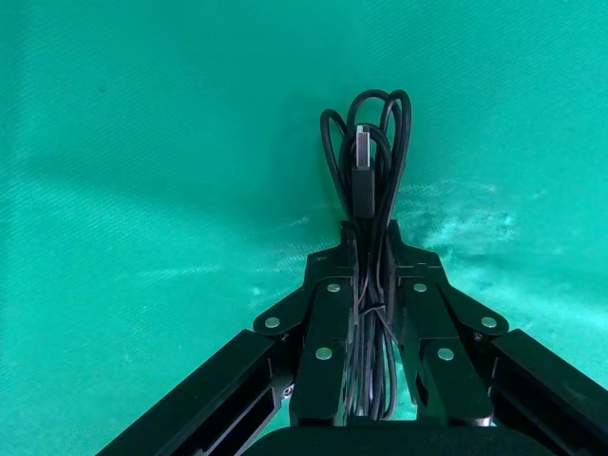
| point 78,350 or the USB plug near 363,171 nearer camera | USB plug near 363,171 |
| point 344,62 z distance from camera (centimeters) | 15.7 |
| camera range to point 58,288 (centimeters) | 17.3 |
| point 197,102 range from camera (centimeters) | 15.8 |
| measured depth of point 492,171 (centimeters) | 16.9 |
| camera-to-point 531,426 distance (centimeters) | 8.1 |
